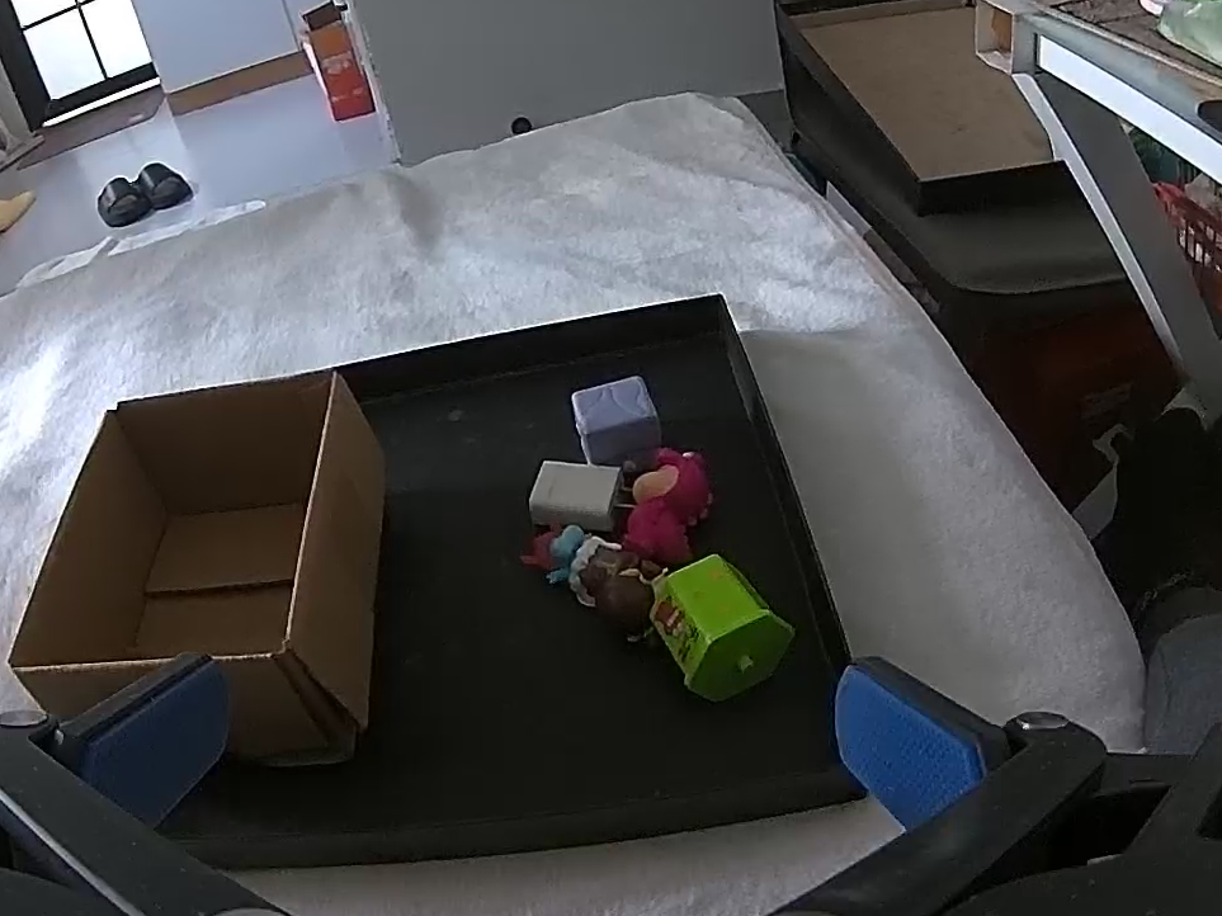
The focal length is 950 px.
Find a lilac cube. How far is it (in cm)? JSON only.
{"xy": [617, 416], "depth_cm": 49.6}
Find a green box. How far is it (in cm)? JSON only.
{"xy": [718, 624], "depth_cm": 38.3}
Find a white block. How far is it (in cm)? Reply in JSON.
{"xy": [574, 495], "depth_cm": 48.9}
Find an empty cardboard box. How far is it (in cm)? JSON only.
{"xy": [212, 549], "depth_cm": 51.6}
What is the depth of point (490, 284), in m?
0.709
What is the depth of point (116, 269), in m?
0.899
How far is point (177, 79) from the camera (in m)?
2.630
